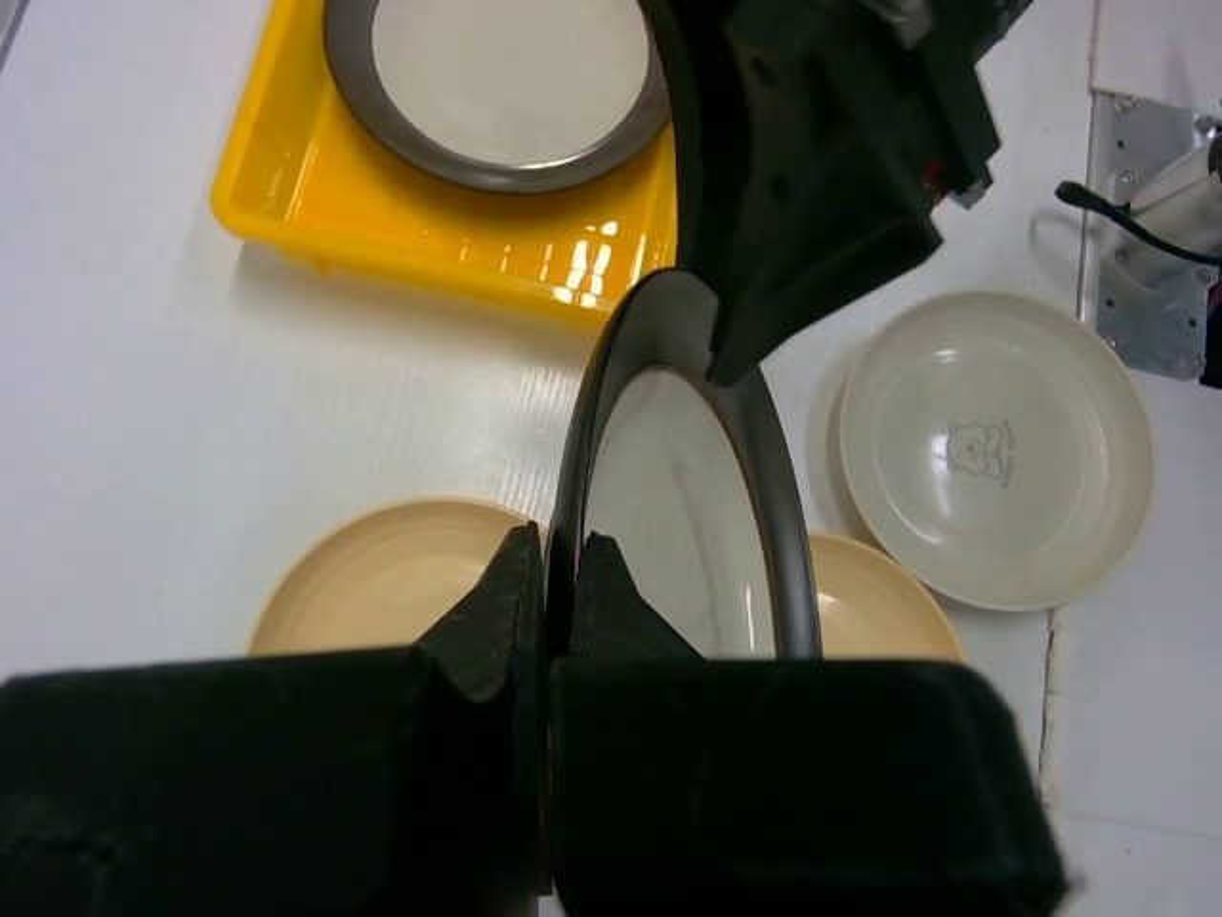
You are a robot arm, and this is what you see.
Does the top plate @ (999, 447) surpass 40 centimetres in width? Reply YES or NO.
NO
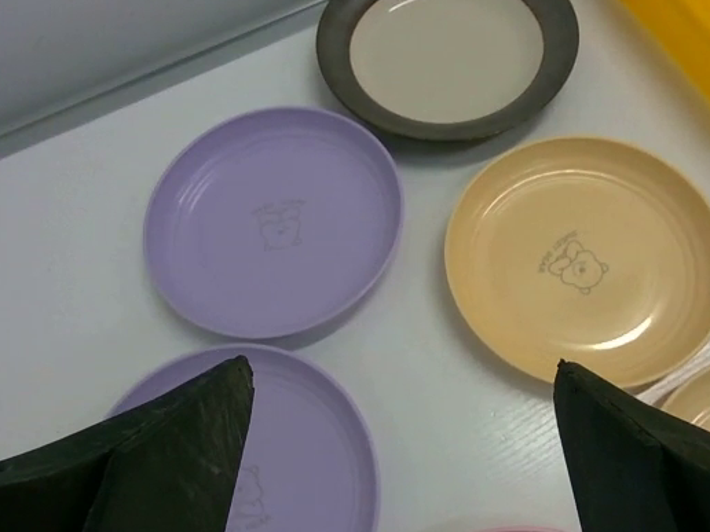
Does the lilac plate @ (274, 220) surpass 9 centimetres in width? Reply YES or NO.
YES
